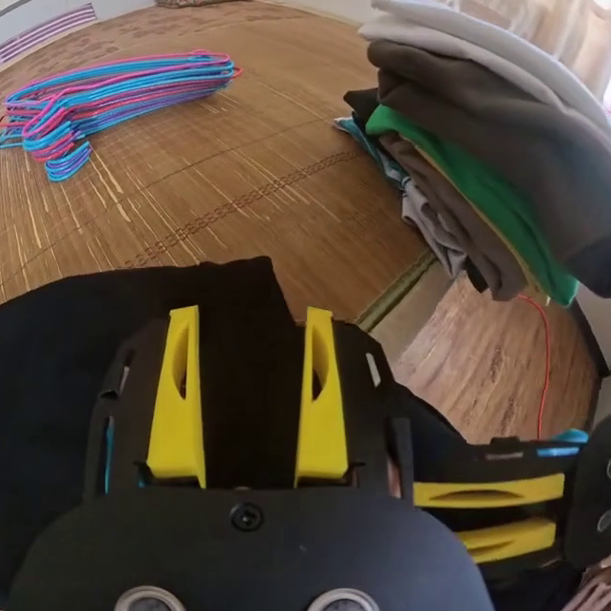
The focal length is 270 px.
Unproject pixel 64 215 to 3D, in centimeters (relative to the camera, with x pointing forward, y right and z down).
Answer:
(25.3, -31.8, -12.5)

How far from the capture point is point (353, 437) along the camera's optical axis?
0.071m

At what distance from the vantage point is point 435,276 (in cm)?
34.7

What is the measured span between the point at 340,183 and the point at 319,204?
0.203 feet

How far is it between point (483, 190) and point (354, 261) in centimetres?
17.3

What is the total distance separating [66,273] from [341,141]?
465mm

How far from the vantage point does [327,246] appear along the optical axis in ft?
1.037

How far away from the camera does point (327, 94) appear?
19.58 inches

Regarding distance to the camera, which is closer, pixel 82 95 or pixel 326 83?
pixel 82 95

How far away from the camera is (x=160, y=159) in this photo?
31.9 cm

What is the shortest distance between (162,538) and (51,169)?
0.456m

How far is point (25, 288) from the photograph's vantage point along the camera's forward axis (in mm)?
206

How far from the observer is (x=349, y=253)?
31.9 cm

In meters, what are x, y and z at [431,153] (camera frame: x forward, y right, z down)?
(0.278, 0.157, -0.178)

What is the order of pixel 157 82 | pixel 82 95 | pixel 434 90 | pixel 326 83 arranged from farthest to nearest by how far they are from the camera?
1. pixel 326 83
2. pixel 157 82
3. pixel 82 95
4. pixel 434 90

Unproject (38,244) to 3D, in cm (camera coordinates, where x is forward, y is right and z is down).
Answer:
(22.9, -34.0, -8.2)

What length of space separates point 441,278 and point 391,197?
145 mm

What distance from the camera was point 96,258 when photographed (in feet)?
0.798

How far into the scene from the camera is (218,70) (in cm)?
32.8

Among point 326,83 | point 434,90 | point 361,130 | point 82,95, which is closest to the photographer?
point 434,90

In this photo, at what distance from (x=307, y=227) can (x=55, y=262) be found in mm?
316

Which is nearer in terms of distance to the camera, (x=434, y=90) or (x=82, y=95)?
(x=434, y=90)
